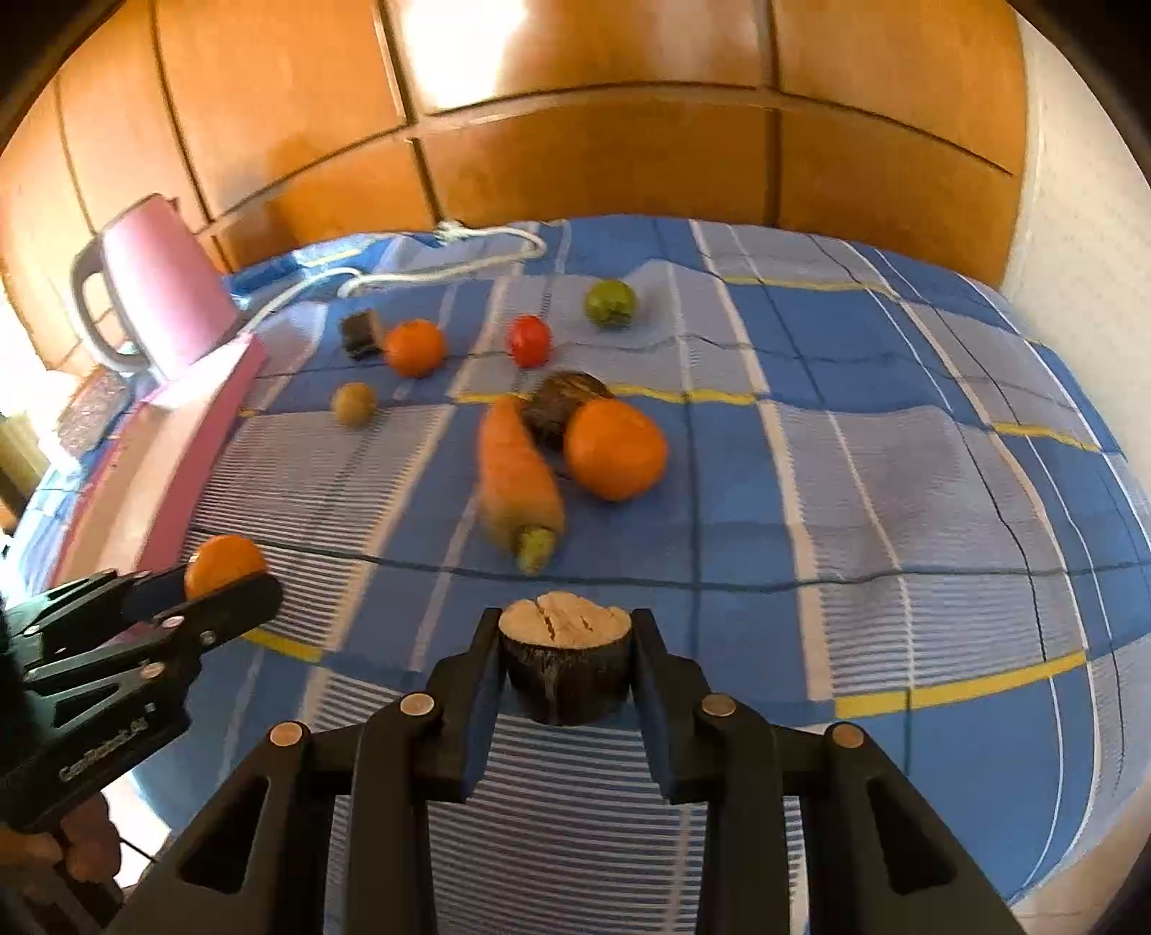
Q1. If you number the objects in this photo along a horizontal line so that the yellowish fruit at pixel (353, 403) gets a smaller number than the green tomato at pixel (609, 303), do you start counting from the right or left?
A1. left

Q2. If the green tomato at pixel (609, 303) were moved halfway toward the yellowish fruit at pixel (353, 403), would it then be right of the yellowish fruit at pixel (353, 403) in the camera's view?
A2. yes

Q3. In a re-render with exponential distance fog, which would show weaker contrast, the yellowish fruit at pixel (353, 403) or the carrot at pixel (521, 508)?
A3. the yellowish fruit

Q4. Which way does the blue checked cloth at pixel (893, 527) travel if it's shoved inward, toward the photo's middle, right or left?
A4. left

